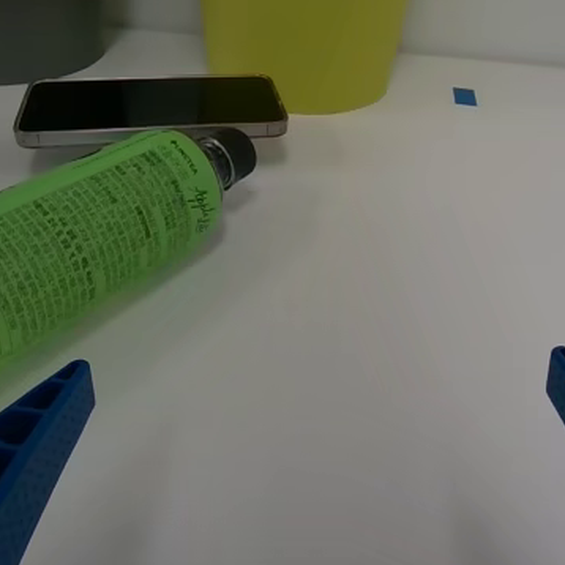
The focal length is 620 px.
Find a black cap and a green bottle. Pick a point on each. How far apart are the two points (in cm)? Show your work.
Black cap: at (237, 147), depth: about 34.3 cm
Green bottle: at (8, 273), depth: about 22.8 cm
Offset across the image: about 8.9 cm
Depth offset = 34.3 - 22.8 = 11.5 cm
Straight-line distance = sqrt(offset across the image^2 + depth offset^2) = sqrt(8.9^2 + 11.5^2) = 14.5 cm
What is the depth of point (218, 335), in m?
0.278
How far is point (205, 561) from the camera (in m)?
0.195
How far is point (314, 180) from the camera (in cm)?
40.2
